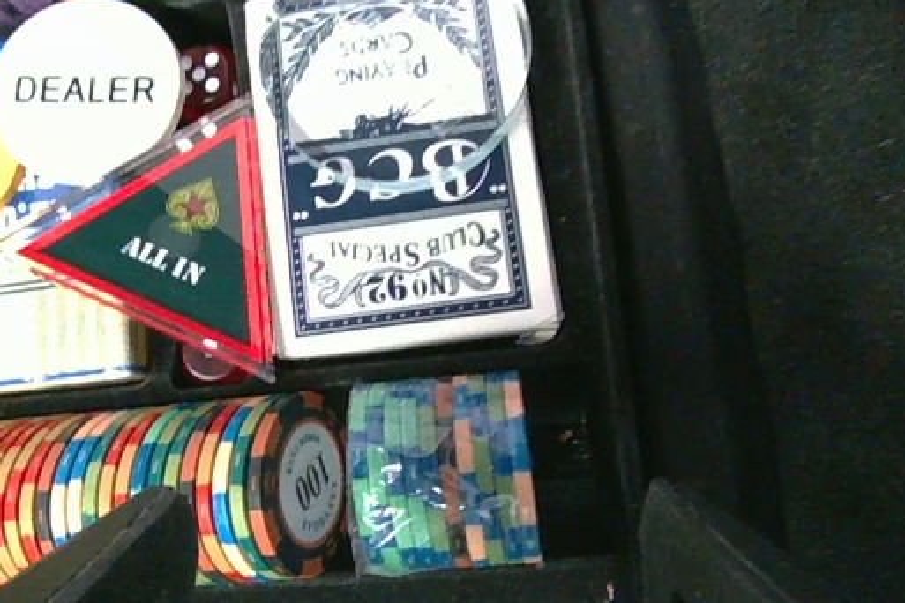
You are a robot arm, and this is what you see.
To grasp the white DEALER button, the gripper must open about 46mm.
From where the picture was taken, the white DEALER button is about 166mm away.
